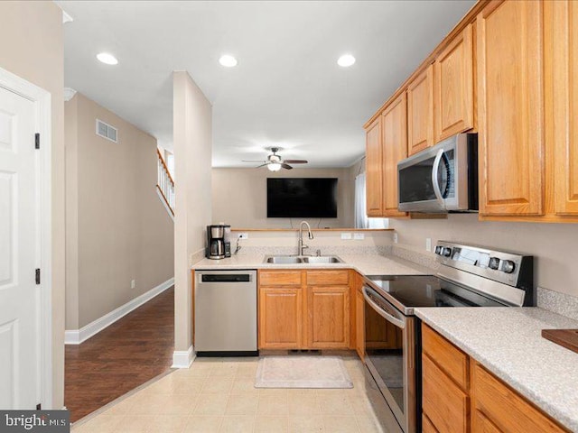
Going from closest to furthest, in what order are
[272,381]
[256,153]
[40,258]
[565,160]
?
[565,160], [40,258], [272,381], [256,153]

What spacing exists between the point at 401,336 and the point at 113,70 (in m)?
3.19

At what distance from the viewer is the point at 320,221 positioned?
796cm

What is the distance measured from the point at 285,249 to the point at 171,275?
3.24 meters

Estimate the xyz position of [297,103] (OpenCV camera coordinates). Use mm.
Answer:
(104, -1374, 3611)

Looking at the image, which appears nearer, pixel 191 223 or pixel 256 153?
pixel 191 223

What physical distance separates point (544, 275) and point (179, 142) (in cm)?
275

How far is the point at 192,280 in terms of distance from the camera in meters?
2.79

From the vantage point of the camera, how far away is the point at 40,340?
70.7 inches

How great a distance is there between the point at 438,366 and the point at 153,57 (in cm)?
293

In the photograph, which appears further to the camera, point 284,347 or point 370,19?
point 284,347

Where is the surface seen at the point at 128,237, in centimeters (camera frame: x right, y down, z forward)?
(-228, 30, 424)

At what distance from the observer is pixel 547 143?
3.52 ft

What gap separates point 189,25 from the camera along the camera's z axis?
2090mm

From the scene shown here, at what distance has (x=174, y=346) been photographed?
2.88 meters

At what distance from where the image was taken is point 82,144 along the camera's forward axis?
332 centimetres

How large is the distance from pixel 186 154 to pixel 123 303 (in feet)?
8.39

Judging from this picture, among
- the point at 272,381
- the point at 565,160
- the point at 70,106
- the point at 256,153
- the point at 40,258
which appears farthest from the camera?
the point at 256,153

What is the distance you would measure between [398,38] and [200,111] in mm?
1998

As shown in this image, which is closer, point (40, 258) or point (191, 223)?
point (40, 258)

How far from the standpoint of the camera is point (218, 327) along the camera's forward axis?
9.21ft

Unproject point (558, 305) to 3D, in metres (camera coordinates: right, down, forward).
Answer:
(1.23, 0.41, 1.36)

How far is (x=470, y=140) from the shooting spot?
148 cm
